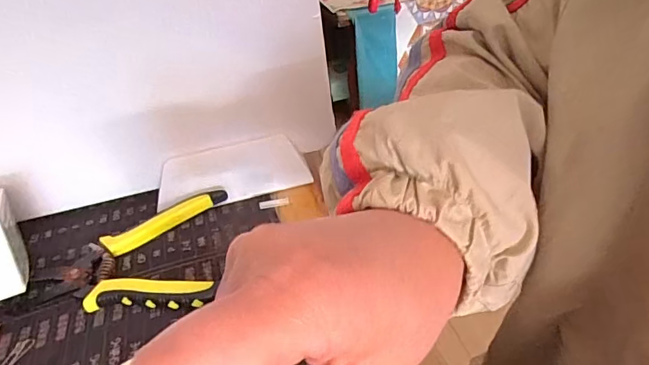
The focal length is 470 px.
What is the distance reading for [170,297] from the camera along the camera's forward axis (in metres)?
0.32

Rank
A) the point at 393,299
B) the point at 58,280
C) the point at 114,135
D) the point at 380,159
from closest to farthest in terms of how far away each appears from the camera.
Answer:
the point at 393,299 < the point at 380,159 < the point at 58,280 < the point at 114,135

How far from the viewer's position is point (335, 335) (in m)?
0.13

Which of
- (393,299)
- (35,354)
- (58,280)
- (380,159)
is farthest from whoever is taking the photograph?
(58,280)

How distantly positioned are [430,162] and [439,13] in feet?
5.00

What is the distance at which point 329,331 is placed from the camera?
0.13m

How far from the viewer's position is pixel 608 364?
0.920ft

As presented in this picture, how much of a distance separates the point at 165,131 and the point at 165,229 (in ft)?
0.27

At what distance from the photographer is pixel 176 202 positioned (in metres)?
0.40

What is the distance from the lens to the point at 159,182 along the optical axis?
0.42 m

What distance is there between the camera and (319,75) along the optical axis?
406mm

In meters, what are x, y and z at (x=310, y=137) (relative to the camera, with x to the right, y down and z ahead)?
(-0.013, -0.042, 0.433)

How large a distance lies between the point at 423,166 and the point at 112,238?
27.5cm

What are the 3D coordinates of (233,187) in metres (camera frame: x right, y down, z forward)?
(-0.080, 0.005, 0.414)

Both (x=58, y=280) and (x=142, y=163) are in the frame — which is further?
(x=142, y=163)

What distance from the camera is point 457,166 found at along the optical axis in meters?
0.19

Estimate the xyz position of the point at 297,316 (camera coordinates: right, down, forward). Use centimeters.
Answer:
(-0.7, 3.6, 12.9)

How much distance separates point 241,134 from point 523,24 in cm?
24.0

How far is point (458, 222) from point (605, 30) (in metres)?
0.12

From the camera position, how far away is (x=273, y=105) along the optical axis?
408mm

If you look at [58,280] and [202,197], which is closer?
[58,280]

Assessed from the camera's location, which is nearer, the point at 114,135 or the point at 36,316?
the point at 36,316

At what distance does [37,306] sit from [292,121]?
0.791 feet
